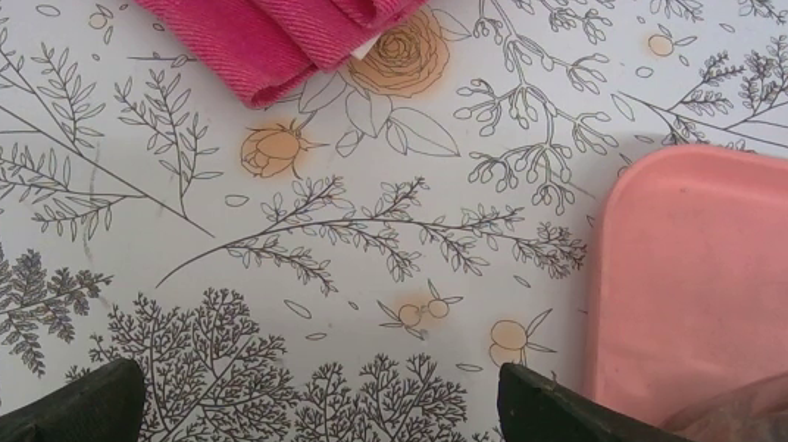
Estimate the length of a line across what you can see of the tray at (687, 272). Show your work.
Physical size ≈ 8.0 cm
Opposite edges: (688, 146), (688, 408)
Apparent size = 408 − 146 = 262 px
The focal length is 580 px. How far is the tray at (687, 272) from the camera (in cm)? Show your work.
Depth = focal length × physical size ÷ apparent size = 580 × 8.0 ÷ 262 = 17.7 cm
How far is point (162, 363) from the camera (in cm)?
16.4
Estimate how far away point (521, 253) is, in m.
0.18
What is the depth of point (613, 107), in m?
0.20
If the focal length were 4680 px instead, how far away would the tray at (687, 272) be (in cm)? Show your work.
Depth = focal length × physical size ÷ apparent size = 4680 × 8.0 ÷ 262 = 142.9 cm
